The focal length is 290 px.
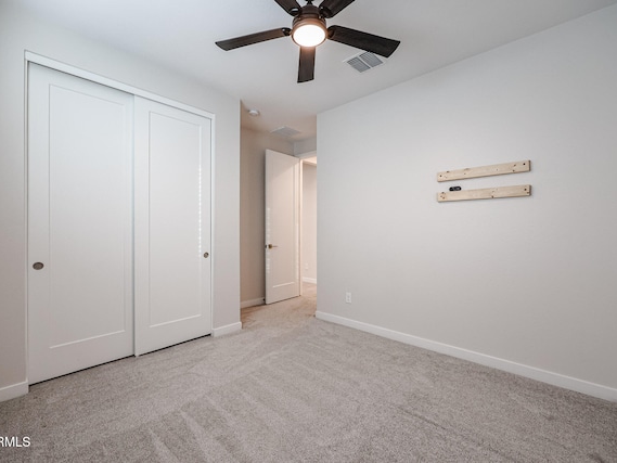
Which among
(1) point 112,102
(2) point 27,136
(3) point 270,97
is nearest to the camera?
(2) point 27,136

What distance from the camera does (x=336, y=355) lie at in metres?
2.71

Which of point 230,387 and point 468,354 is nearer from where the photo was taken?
point 230,387

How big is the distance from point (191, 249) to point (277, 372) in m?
1.47

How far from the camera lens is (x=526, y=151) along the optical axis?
7.73 ft

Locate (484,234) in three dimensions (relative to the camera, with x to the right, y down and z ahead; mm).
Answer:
(1504, 28, 2563)

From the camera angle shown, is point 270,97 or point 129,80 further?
point 270,97

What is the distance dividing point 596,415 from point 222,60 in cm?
378

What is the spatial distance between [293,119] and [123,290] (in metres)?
2.91

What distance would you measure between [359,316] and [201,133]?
2.67 meters

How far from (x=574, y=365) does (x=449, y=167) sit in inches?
70.1

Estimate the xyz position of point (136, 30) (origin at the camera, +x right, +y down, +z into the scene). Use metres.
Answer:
(-1.33, -1.55, 2.21)

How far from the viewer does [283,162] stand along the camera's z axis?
182 inches

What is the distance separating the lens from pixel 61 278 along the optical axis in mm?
2190

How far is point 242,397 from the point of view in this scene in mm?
1996

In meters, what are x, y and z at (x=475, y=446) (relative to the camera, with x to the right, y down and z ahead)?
(0.89, 1.15, 1.60)

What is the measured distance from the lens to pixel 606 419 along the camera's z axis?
6.08ft

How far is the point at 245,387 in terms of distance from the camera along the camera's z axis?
2121 mm

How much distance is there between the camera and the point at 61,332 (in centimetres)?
220

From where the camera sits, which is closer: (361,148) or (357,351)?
(357,351)

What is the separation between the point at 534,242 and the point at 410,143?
1392mm

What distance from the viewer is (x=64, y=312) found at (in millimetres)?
2210

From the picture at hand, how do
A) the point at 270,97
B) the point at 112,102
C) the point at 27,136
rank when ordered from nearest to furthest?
the point at 27,136
the point at 112,102
the point at 270,97
